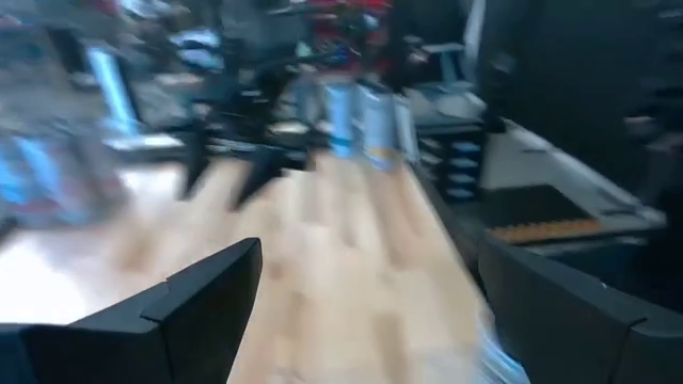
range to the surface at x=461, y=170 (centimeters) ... 87.5
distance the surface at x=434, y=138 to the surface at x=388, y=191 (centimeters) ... 27.2
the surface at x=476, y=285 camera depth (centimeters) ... 43.3
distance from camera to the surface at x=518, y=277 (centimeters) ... 8.7
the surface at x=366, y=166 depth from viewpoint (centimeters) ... 73.9
